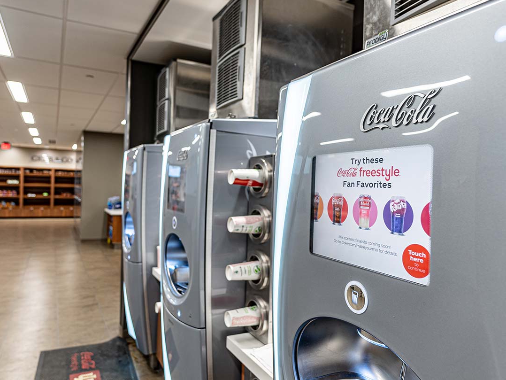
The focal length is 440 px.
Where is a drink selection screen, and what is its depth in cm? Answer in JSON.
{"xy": [374, 209], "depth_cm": 116.0}
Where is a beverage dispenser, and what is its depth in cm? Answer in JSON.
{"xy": [140, 244], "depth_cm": 329.4}
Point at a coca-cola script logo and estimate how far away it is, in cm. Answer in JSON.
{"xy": [400, 112], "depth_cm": 110.4}
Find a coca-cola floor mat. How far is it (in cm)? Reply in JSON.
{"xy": [83, 371], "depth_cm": 329.6}
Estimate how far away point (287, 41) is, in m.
2.34
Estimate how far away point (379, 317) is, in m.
1.12
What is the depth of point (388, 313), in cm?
110.5
